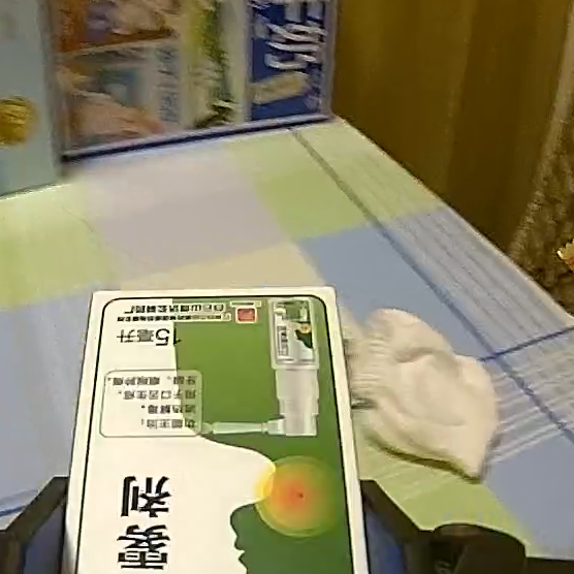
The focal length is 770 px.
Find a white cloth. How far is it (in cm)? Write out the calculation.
Location: (422, 401)
Opposite edges: (394, 452), (434, 329)
Apparent size = √((434 − 394)² + (452 − 329)²) = 129 px
True size ≈ 7.8 cm
Depth = focal length × true size ÷ apparent size = 770 × 7.8 ÷ 129 = 46.6 cm
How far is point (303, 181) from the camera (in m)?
0.692
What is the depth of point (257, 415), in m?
0.148
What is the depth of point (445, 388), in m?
0.444
